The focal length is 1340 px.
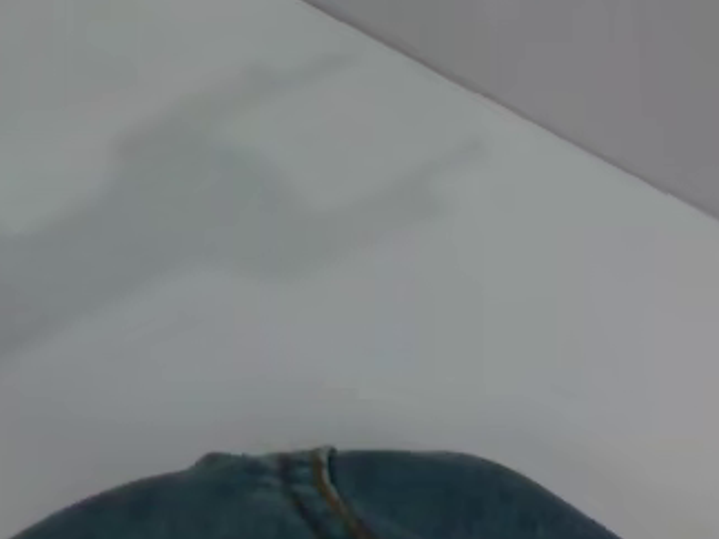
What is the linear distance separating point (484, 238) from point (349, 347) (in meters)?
0.06

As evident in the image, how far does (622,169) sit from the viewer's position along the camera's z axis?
1.384 ft

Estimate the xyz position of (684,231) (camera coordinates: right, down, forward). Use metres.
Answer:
(0.094, -0.011, 0.401)

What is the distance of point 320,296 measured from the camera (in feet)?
1.26

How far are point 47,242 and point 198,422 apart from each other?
89 millimetres

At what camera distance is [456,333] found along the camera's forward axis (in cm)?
37.3

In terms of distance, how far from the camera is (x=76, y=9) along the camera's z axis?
0.50m

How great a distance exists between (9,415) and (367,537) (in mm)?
121

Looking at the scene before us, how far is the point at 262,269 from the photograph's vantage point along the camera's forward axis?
0.39 meters

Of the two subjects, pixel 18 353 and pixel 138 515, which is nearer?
pixel 138 515

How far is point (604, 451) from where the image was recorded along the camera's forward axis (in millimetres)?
343

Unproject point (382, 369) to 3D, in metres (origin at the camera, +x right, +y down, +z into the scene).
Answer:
(0.006, 0.027, 0.364)

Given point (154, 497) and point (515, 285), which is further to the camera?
point (515, 285)

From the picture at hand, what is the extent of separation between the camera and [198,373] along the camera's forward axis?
0.36 m

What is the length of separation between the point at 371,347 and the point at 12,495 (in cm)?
10.3

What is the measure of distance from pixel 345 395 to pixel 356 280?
4.4cm

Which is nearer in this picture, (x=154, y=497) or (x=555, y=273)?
(x=154, y=497)

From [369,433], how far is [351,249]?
0.231 feet

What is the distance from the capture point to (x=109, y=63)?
1.554 ft

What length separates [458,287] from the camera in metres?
0.39

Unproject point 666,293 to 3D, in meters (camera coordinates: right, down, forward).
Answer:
(0.085, 0.007, 0.384)
